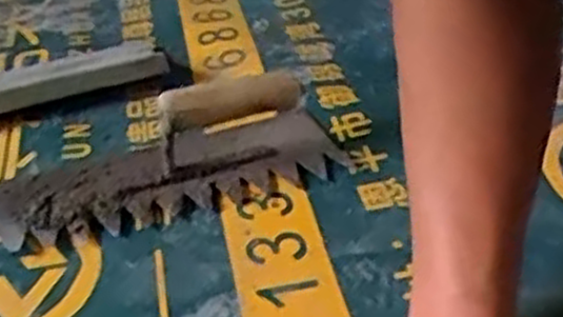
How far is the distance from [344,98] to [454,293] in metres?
0.323

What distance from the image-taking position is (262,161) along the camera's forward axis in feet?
2.157

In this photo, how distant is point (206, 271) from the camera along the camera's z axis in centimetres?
56.8

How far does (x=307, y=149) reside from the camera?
69.2 cm

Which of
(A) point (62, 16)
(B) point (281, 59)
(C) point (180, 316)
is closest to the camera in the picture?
(C) point (180, 316)

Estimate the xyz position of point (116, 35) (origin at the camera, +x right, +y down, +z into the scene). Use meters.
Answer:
(-0.174, -0.130, 0.868)

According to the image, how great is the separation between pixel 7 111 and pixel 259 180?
0.795 ft

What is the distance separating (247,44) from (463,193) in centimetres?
44.1

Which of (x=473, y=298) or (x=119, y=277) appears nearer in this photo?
(x=473, y=298)

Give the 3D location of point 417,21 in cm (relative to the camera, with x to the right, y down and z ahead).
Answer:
(7.0, -7.1, 43.2)

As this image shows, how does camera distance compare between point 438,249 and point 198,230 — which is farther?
point 198,230

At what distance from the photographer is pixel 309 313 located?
1.724 ft

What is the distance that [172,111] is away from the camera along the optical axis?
1.971 feet

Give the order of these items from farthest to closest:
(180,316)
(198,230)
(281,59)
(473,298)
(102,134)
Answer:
(281,59), (102,134), (198,230), (180,316), (473,298)

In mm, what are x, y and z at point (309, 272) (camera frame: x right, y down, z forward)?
(19, 76, 559)

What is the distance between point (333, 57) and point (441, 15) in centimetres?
39.6

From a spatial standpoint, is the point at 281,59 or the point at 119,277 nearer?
the point at 119,277

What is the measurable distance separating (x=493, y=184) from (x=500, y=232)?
24mm

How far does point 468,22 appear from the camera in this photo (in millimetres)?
424

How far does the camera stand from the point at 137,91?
0.758m

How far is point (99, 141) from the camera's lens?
70.5 cm

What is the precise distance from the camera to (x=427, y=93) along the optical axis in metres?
0.438

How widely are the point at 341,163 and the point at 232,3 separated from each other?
33.3cm
